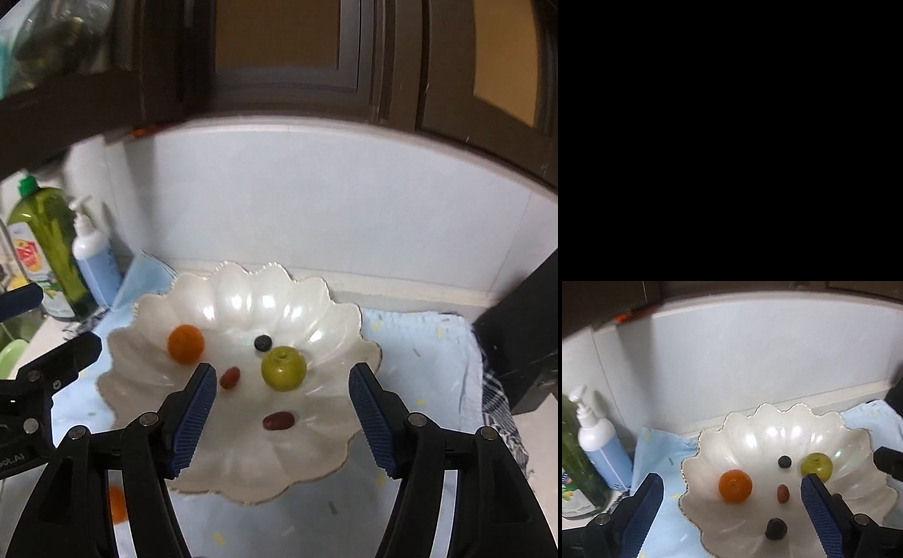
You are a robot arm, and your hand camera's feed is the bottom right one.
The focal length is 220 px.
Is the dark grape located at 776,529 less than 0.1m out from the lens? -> Nope.
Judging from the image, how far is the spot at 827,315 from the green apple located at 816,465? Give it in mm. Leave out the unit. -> 249
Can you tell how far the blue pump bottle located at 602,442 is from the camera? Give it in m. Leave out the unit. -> 0.258
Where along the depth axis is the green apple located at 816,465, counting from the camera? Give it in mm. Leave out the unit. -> 279
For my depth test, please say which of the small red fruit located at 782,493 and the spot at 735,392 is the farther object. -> spot at 735,392
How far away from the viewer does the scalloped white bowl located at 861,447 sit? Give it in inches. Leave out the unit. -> 11.3
